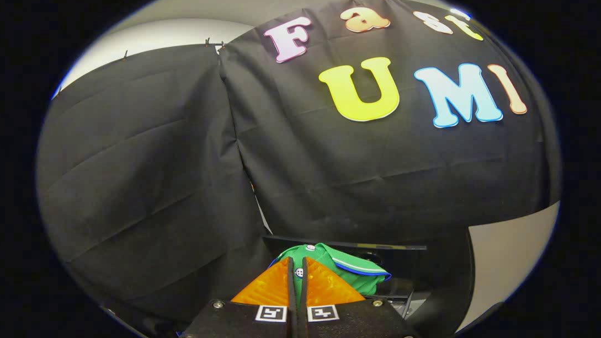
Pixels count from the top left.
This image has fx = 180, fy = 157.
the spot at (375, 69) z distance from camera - 61.9 cm.
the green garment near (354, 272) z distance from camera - 12.7 cm.
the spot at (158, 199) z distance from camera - 55.6 cm.
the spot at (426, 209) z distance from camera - 64.8 cm.
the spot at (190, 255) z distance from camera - 59.7 cm.
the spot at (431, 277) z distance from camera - 64.0 cm.
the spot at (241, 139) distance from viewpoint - 83.2 cm.
